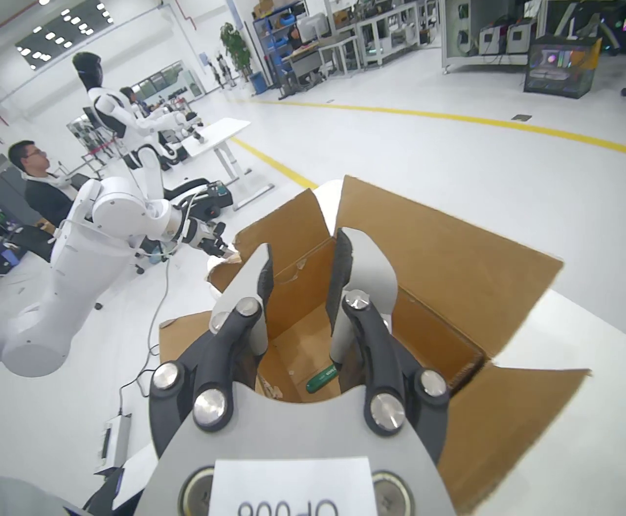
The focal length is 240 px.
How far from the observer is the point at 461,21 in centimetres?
229.5

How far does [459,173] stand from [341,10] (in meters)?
4.474

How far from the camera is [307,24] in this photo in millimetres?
4016

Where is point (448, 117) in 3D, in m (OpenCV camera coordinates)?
(1.352, -1.254, 2.054)

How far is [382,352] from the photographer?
72mm

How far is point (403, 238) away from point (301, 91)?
523.2 cm

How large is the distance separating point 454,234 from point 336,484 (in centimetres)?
27.5

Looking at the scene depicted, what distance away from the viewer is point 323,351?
1.553 feet

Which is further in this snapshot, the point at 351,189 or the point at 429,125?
the point at 429,125

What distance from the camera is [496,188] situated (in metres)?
1.349

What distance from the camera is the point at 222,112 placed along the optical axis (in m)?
5.073

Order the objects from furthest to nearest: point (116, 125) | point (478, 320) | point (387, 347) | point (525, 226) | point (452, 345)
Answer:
point (116, 125)
point (525, 226)
point (452, 345)
point (478, 320)
point (387, 347)

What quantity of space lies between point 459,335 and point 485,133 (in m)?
2.180

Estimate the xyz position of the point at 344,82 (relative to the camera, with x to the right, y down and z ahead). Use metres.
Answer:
(0.728, -2.944, 3.909)

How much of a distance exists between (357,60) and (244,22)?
2461mm

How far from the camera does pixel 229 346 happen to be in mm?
74

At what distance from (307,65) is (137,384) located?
5.332 metres

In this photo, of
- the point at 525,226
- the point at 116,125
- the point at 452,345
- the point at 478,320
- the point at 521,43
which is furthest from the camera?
the point at 521,43

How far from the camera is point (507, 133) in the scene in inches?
64.21

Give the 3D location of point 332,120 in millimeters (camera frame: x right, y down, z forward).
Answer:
(388, -1709, 2963)

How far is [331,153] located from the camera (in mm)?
2380

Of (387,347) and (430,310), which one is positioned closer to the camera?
(387,347)

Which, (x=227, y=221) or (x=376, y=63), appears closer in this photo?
(x=227, y=221)
